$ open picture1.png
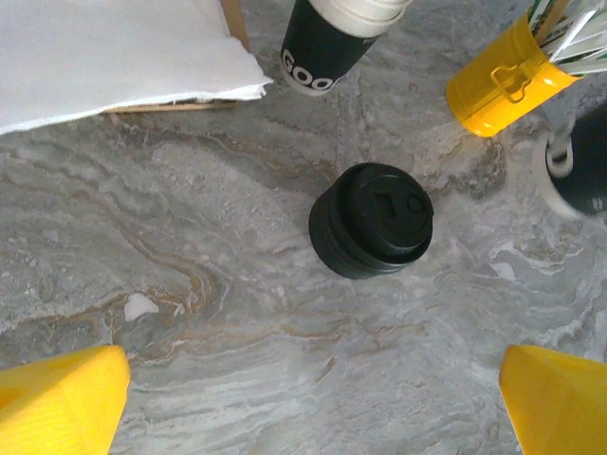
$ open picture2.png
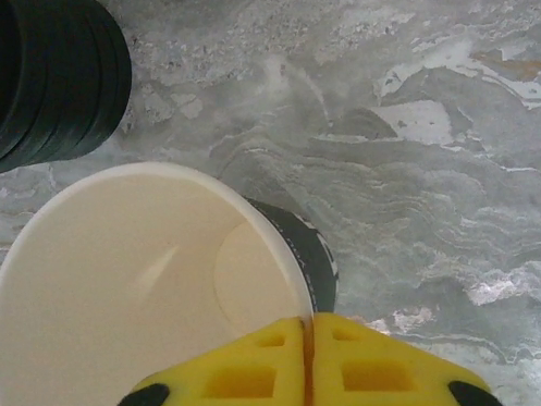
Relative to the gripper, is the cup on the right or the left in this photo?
left
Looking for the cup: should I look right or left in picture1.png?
right
